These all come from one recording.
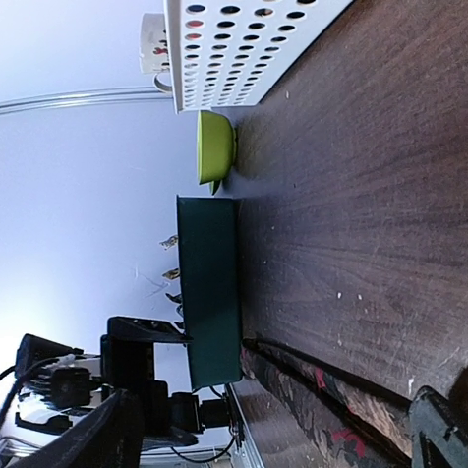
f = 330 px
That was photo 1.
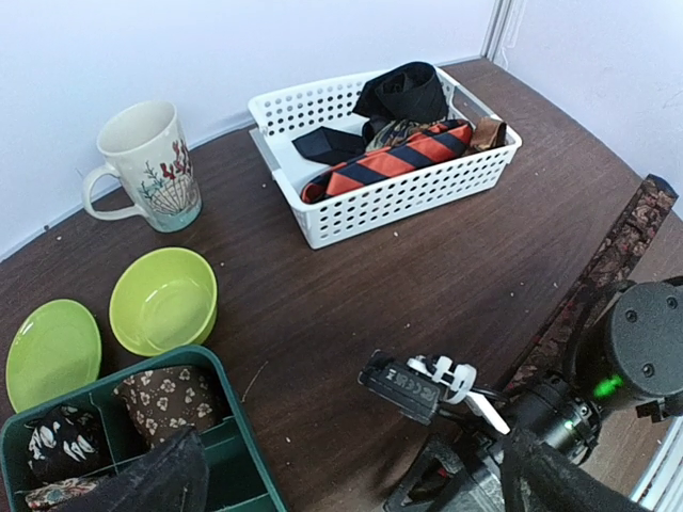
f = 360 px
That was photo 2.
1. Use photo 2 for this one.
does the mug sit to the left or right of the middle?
left
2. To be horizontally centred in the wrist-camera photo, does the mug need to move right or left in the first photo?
right
